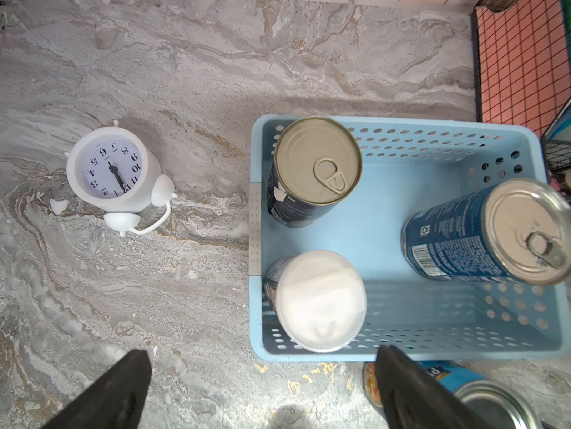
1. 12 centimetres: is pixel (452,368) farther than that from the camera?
Yep.
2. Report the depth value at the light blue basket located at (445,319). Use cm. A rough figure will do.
31 centimetres.
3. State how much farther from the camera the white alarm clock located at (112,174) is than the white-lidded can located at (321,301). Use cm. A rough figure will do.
8 centimetres.
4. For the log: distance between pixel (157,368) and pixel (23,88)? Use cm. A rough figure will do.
37 centimetres.
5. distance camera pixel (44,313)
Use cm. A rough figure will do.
24 centimetres.
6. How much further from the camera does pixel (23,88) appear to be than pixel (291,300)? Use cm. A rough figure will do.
11 centimetres.
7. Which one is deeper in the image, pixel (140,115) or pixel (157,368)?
Pixel (140,115).
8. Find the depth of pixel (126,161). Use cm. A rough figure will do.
26 centimetres.
